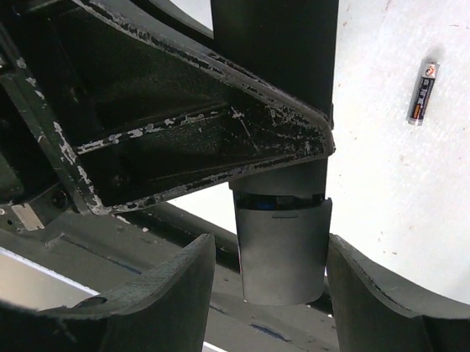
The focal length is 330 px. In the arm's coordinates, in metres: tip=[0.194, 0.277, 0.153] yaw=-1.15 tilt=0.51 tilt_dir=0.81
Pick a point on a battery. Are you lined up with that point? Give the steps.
Battery: pixel (430, 69)
Going straight down, the gripper lands at: (269, 240)
Error right in the image ≈ 0.083 m
Error up in the image ≈ 0.068 m
Image right, in the arm's axes = (cos(yaw), sin(yaw)) = (cos(-1.15), sin(-1.15)) = (0.408, -0.913)
Image up, in the arm's axes = (-sin(yaw), cos(yaw)) = (0.913, 0.408)
Move = error right × image right + error up × image up = 0.083 × (0.408, -0.913) + 0.068 × (0.913, 0.408) = (0.096, -0.048) m
New position = tip + move = (0.194, 0.277) + (0.096, -0.048) = (0.290, 0.229) m
Distance to move = √(0.096² + (-0.048)²) = 0.107 m
Lined up (within 0.02 m)? 0.107 ≥ 0.02, so no
